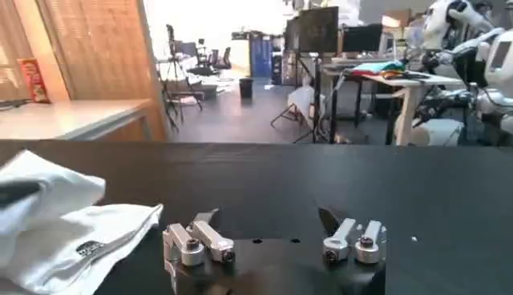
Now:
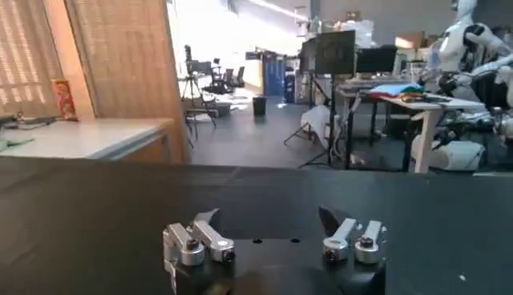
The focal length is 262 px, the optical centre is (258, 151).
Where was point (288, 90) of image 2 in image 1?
[275, 71]
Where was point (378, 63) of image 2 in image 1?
[364, 42]
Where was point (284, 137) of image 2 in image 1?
[270, 118]
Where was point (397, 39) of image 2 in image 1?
[385, 18]
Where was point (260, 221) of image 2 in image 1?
[228, 192]
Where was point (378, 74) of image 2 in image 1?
[364, 53]
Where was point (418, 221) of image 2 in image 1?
[381, 188]
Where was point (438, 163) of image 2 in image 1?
[418, 141]
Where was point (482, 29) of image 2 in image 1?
[464, 5]
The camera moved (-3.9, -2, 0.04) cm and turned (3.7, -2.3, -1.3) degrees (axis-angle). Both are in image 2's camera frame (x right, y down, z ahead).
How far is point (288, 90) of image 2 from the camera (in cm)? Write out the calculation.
Match in image 1: (275, 71)
Lens distortion: small
With the camera's turn undone = (275, 71) rotated by (-3.7, 2.3, 1.3) degrees = (287, 89)
Disparity in x = 287 - 288 = -1 px, too small to triangulate
Depth by eye ≈ 700.4 cm
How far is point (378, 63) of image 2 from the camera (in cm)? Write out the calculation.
Match in image 1: (364, 42)
Lens distortion: small
With the camera's turn undone = (364, 42) rotated by (-3.7, 2.3, 1.3) degrees = (376, 62)
Disparity in x = 376 - 378 = -2 px, too small to triangulate
Depth by eye ≈ 396.6 cm
